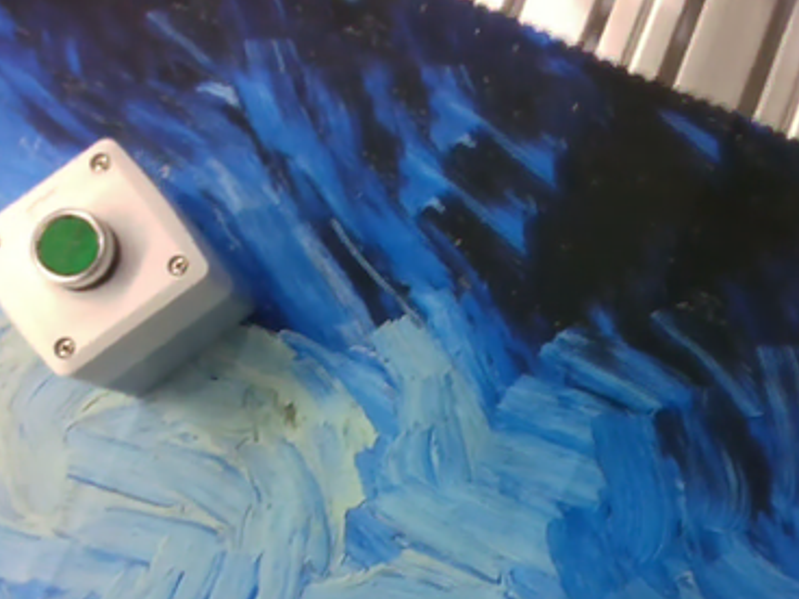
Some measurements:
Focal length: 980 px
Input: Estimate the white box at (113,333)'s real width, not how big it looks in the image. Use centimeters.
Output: 7.1 cm
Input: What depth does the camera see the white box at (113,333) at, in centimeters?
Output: 36.3 cm
